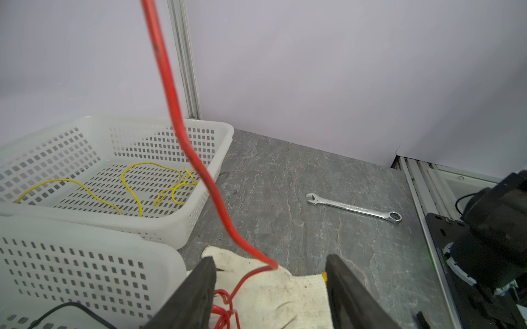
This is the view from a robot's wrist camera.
- L/R of the white cotton glove w.r.t. gripper: right
- the wrench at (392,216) lateral offset from the fingertips: right by 24.4 cm
- the wrench forward offset from the jaw tips along the gripper's axis: 20.9 cm
- distance from camera to the white cotton glove: 22.9 cm
